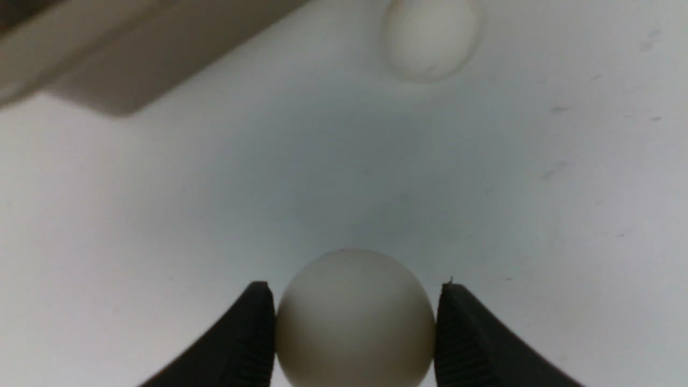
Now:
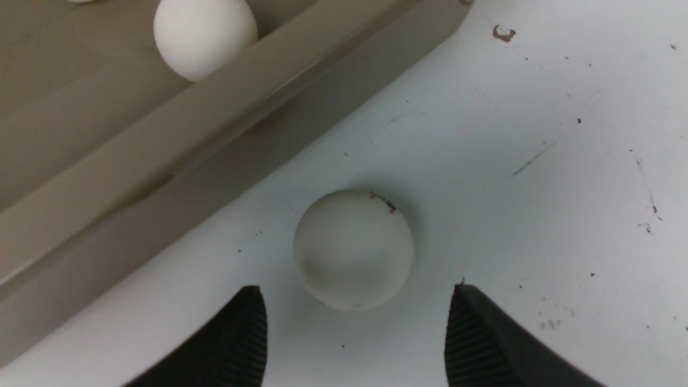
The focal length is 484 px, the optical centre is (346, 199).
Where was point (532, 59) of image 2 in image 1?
out of view
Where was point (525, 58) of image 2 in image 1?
out of view
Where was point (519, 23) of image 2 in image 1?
out of view
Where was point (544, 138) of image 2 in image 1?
out of view
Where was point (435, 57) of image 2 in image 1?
out of view
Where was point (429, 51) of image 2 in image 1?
out of view
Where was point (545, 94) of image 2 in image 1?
out of view
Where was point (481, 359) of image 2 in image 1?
on the gripper
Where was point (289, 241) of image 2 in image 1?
[358, 46]
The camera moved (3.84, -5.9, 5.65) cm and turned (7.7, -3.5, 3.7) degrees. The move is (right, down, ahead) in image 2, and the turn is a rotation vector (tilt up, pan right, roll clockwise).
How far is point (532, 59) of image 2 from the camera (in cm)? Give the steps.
In image 1: out of view, so can't triangulate
Estimated depth ~ 21.5 cm
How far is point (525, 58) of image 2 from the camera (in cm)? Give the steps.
In image 1: out of view, so can't triangulate
Estimated depth ~ 21.6 cm
